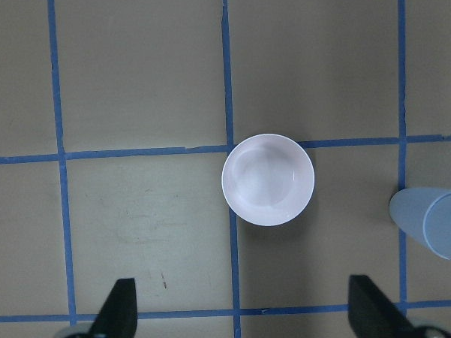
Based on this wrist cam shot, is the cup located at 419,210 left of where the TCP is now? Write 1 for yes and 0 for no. 0
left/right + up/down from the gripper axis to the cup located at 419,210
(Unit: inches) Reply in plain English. To line the gripper up with the cup located at 419,210 in its own frame, it should move 8.9 in to the right and 1.1 in down.
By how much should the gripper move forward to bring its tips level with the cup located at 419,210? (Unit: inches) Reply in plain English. In the gripper's forward direction, the gap from the tips to the cup located at 419,210 measures 9.4 in.
